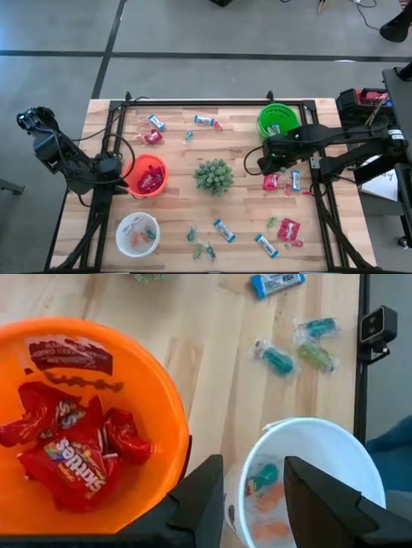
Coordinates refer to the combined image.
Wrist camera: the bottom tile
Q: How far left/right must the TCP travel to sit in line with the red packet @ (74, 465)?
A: Left: 14.5 centimeters.
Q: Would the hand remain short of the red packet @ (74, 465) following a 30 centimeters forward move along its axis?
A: No.
